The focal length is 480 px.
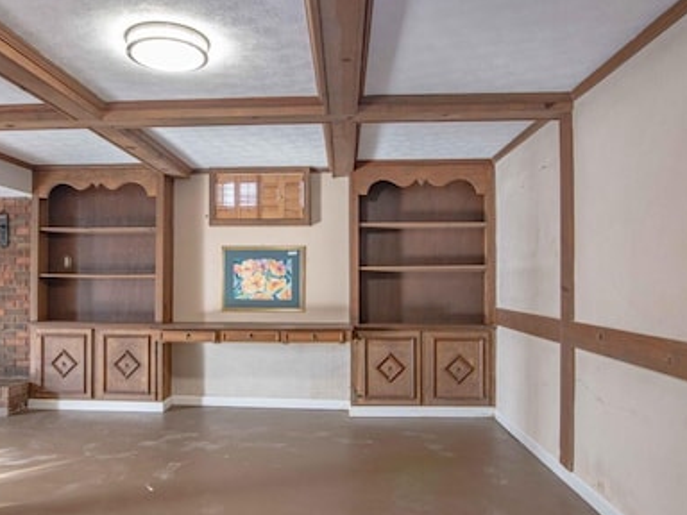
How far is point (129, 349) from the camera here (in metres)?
4.46

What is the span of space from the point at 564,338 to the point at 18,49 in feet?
11.0

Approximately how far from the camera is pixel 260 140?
3755mm

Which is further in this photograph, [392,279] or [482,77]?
[392,279]

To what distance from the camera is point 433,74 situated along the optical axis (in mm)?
2657

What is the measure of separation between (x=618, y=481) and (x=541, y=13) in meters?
2.28

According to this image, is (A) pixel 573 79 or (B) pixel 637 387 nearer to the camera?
(B) pixel 637 387

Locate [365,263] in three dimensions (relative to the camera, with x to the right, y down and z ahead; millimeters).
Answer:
(208, 76, 4840)

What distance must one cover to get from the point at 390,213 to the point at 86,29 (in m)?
3.27

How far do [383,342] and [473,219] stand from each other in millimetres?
1541

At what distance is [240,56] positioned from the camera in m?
2.37

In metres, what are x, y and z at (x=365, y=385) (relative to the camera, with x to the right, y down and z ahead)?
(0.20, 1.21, 4.45)

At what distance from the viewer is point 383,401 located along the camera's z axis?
14.6 ft

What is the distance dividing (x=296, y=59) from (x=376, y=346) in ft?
9.20

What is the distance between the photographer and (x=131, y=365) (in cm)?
444

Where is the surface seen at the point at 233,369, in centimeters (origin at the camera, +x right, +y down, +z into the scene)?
(-112, 114, 469)

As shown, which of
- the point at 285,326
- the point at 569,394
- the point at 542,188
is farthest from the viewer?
the point at 285,326

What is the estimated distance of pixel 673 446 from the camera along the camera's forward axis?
2.11m

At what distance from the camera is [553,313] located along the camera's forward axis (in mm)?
3318

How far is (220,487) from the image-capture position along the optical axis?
2.80m

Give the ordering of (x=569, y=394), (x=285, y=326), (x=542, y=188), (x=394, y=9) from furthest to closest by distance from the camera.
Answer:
(x=285, y=326), (x=542, y=188), (x=569, y=394), (x=394, y=9)

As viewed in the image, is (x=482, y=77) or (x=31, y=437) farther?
(x=31, y=437)

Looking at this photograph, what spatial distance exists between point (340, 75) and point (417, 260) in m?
2.73
